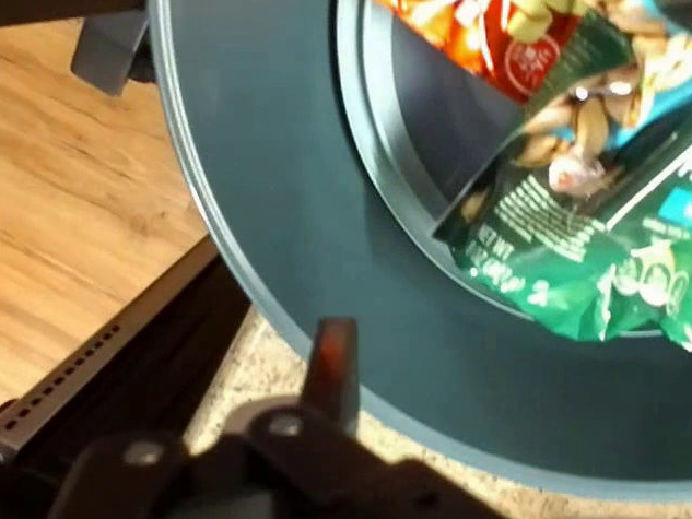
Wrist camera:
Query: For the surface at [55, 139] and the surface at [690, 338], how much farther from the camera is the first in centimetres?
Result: 108.1 cm
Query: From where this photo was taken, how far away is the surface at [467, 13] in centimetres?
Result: 28.8 cm
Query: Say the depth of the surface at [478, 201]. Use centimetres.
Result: 28.0 cm
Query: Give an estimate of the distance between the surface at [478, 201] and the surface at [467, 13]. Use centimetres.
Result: 6.9 cm
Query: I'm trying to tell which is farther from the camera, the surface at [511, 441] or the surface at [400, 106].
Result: the surface at [400, 106]
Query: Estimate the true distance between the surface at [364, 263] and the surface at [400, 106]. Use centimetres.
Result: 6.5 cm
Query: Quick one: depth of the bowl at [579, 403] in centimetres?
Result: 28.0 cm
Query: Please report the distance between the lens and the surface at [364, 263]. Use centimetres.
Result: 30.1 cm
